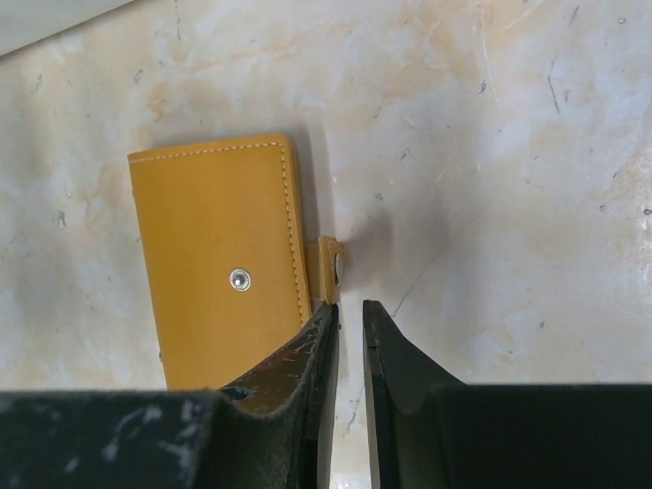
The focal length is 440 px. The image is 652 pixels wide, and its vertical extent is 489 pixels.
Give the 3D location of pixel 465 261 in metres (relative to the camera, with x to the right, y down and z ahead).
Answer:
(0.049, 0.006, 0.151)

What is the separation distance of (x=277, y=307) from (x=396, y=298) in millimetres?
45

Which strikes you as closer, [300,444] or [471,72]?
[300,444]

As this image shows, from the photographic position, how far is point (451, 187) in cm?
14.9

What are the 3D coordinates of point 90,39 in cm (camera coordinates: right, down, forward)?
(-10.3, -9.0, 20.4)

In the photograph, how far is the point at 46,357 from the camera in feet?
0.836

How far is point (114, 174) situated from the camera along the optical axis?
0.693ft

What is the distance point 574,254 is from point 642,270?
0.066 feet

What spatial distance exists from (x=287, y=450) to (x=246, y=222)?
12.6cm

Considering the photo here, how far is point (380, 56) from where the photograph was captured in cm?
15.2

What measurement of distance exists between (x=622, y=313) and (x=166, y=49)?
7.79 inches

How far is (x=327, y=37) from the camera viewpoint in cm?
15.9

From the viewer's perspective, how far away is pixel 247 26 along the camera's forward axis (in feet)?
0.561

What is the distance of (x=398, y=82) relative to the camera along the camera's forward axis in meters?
0.151

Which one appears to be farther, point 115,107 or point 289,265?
point 115,107

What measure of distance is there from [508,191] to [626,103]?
0.138 ft

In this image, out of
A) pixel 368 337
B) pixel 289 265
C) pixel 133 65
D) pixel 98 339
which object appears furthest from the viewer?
pixel 98 339

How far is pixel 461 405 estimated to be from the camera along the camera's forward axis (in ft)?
0.111

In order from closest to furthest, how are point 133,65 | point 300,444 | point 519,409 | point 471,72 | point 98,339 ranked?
point 519,409 → point 300,444 → point 471,72 → point 133,65 → point 98,339

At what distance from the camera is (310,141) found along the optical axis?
0.552 feet

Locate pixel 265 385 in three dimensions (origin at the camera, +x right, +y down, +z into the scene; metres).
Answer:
(-0.011, 0.025, 0.079)

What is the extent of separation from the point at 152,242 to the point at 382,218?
96 mm

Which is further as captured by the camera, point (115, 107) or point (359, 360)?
point (115, 107)
